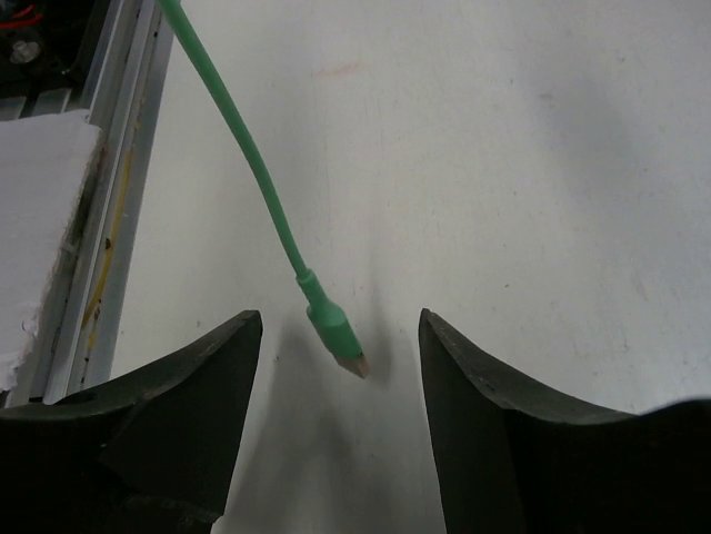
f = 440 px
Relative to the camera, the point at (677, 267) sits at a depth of 6.5 in.
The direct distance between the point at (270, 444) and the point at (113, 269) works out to 5.0 in.
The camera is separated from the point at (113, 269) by 8.6 in.
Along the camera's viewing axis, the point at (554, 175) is 7.5 in out.
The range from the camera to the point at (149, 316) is 7.3 in.
